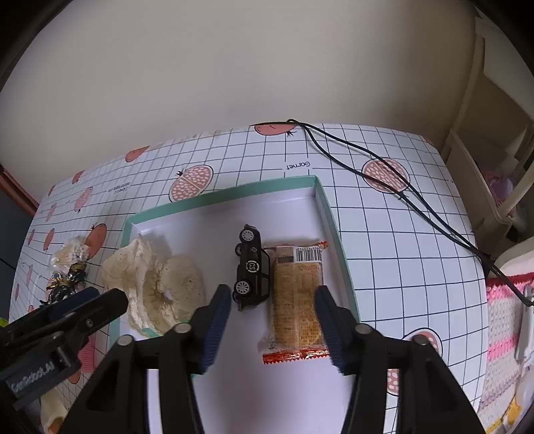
- Estimate the width of the small black toy car: is it above 50 millimetres?
- nope
- Please state how far the cracker packet at pixel (295, 336) has to travel left/right, up/down and forward/back, in directions relative to the camera, to get to the barcode label at pixel (301, 253). I need it in millimeters.
- right 5 millimetres; up 53 millimetres; forward 24 millimetres
- the spot where the small black toy car at pixel (253, 285) is: what camera-relative move (left/right, up/down, forward/back) gets the barcode label at pixel (301, 253) there? I need it in millimeters.
- left 34 millimetres; down 21 millimetres; back 8 millimetres
